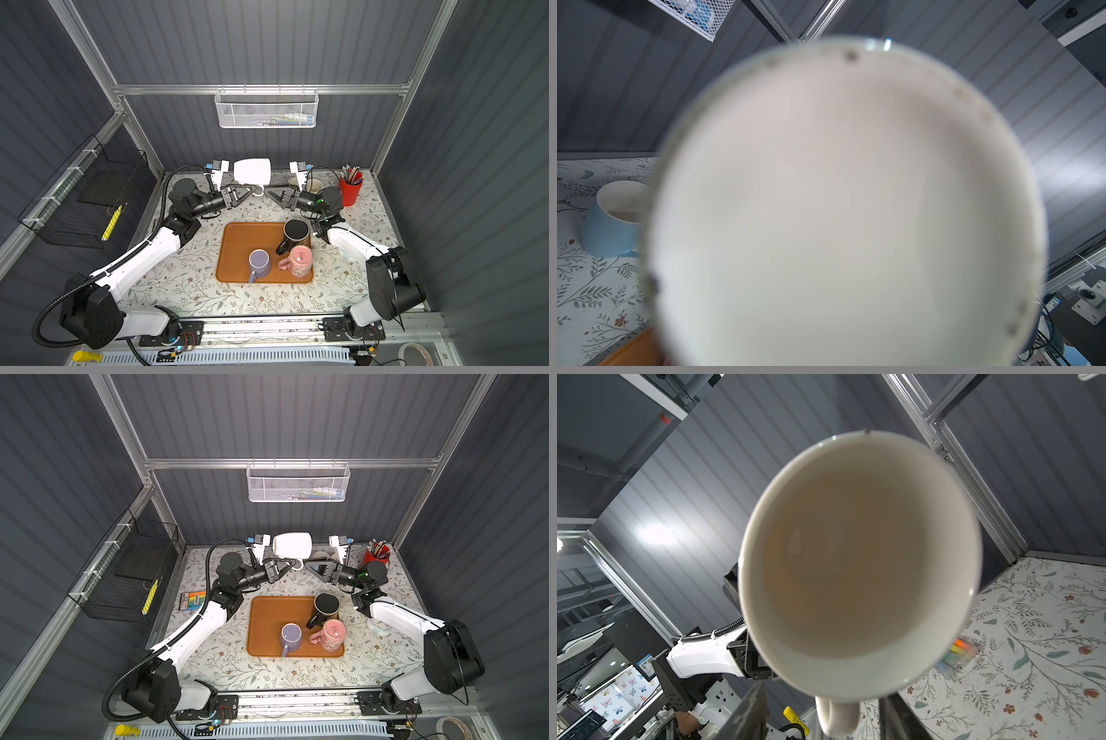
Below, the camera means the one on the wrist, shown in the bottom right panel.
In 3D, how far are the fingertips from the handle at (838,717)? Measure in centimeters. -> 1.1 cm.
